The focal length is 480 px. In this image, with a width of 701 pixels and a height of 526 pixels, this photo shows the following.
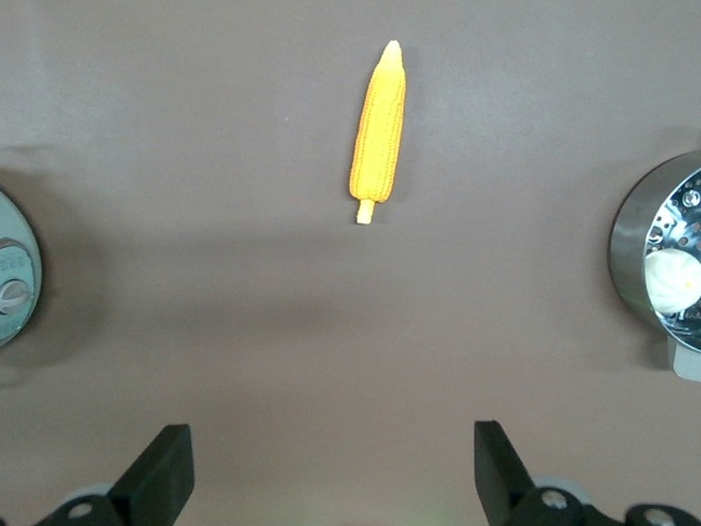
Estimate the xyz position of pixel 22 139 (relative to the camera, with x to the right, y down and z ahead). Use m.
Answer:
(-0.403, -0.152, 0.596)

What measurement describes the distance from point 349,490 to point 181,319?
1.090ft

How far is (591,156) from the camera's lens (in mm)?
569

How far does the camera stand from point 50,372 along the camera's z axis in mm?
660

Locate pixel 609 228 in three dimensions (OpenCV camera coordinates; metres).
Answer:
(0.324, -0.043, 0.586)

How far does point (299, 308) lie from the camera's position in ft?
2.053

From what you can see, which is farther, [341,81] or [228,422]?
[228,422]

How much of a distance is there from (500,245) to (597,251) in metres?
0.123

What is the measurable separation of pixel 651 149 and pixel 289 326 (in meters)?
0.501

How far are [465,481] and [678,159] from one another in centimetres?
50.0

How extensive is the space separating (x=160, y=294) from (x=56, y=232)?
152 millimetres

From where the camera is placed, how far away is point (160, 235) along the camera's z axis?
0.614 meters

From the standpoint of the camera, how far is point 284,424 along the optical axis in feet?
2.171

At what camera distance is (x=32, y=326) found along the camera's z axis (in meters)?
0.646

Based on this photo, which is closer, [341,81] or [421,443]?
[341,81]

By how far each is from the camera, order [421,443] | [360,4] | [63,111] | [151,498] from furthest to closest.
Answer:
1. [421,443]
2. [63,111]
3. [360,4]
4. [151,498]

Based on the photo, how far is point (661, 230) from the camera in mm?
582

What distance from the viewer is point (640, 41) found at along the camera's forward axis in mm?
539

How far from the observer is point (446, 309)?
2.025 feet

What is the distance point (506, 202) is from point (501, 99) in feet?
0.404

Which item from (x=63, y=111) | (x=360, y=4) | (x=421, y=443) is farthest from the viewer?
(x=421, y=443)

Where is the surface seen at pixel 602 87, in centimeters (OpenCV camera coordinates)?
(29.9, -20.8, 55.2)

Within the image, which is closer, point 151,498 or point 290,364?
point 151,498
